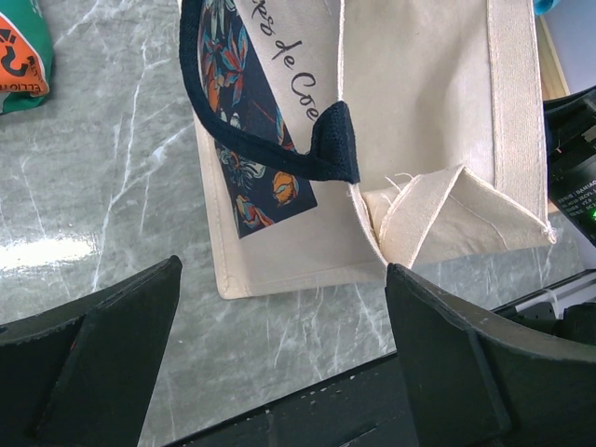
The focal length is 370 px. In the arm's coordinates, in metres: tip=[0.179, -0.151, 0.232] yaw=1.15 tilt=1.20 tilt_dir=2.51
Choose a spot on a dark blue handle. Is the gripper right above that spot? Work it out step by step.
Dark blue handle: pixel (330, 160)
Where the gripper would land: (177, 297)
Error right in the image: about 0.018 m
Error up in the image: about 0.050 m
Image right, in the arm's axes = (cos(yaw), sin(yaw)) = (cos(1.15), sin(1.15)) = (0.408, 0.913)
Image up, in the arm's axes = (-sin(yaw), cos(yaw)) = (-0.913, 0.408)
Move = error right * image right + error up * image up = 0.018 * (0.408, 0.913) + 0.050 * (-0.913, 0.408) = (-0.038, 0.037) m
Target = tip + move = (0.179, -0.151) + (-0.038, 0.037) = (0.141, -0.114) m
Distance to move = sqrt((-0.038)^2 + 0.037^2) = 0.053 m
Lined up (within 0.02 m)? 0.053 >= 0.02, so no
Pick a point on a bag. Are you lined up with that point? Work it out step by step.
Bag: pixel (438, 81)
Where the gripper would land: (177, 297)
Error right in the image: about 0.148 m
Error up in the image: about 0.164 m
Image right, in the arm's axes = (cos(yaw), sin(yaw)) = (cos(1.15), sin(1.15)) = (0.408, 0.913)
Image up, in the arm's axes = (-sin(yaw), cos(yaw)) = (-0.913, 0.408)
Move = error right * image right + error up * image up = 0.148 * (0.408, 0.913) + 0.164 * (-0.913, 0.408) = (-0.089, 0.202) m
Target = tip + move = (0.179, -0.151) + (-0.089, 0.202) = (0.090, 0.051) m
Distance to move = sqrt((-0.089)^2 + 0.202^2) = 0.221 m
Lined up (within 0.02 m)? 0.221 >= 0.02, so no
